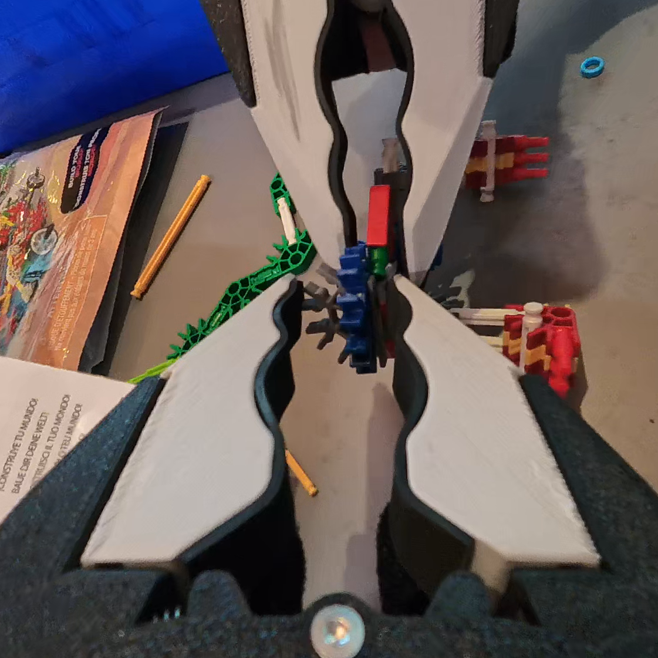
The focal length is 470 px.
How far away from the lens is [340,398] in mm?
211

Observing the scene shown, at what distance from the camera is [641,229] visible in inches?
7.18

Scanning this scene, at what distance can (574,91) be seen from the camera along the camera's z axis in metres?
0.216

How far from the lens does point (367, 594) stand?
177 mm

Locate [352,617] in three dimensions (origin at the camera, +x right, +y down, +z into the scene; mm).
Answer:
(3, 33, 54)

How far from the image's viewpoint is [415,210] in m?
0.137

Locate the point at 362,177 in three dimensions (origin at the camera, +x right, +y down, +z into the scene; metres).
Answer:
(0.019, -0.080, 0.251)

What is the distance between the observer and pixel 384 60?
0.548 feet

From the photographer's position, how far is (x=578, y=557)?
61mm

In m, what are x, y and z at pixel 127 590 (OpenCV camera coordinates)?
(-0.025, 0.033, 0.060)

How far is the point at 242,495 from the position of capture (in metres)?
0.071

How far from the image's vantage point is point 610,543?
0.205ft
